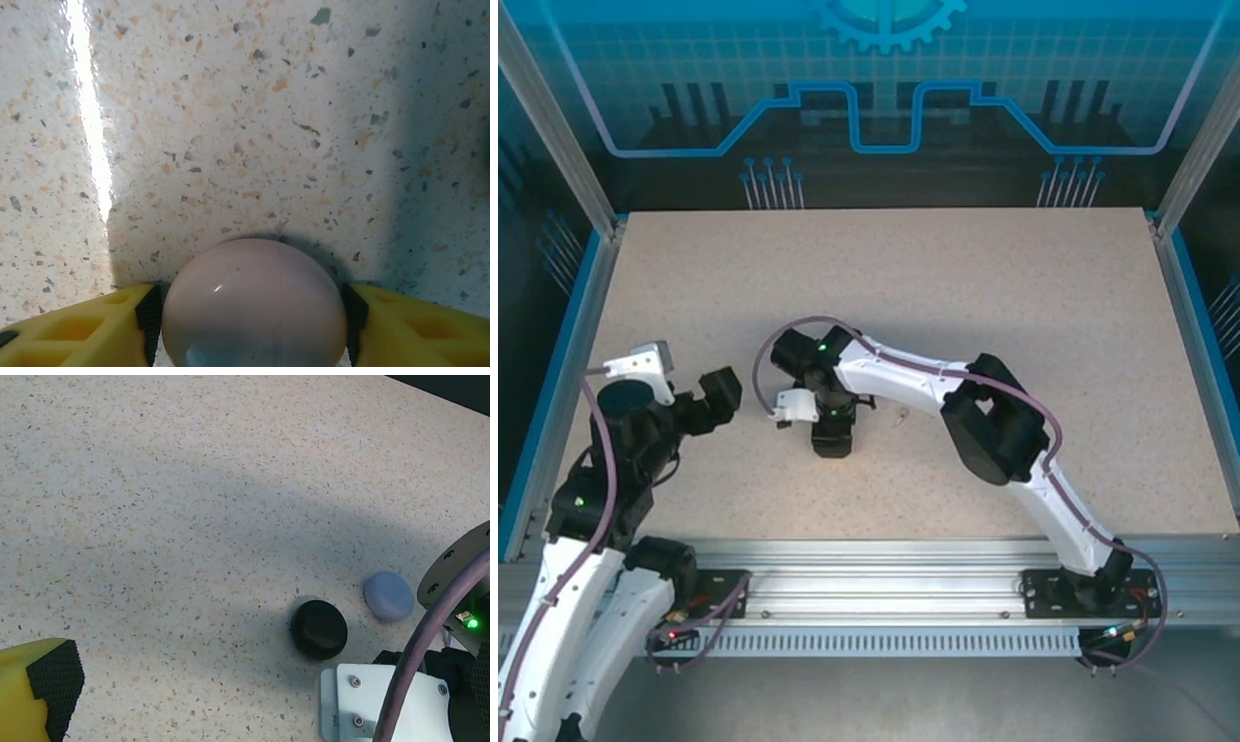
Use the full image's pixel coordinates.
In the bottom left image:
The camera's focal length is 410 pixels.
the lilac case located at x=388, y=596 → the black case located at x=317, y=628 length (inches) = 3.4
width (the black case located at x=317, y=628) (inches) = 1.9
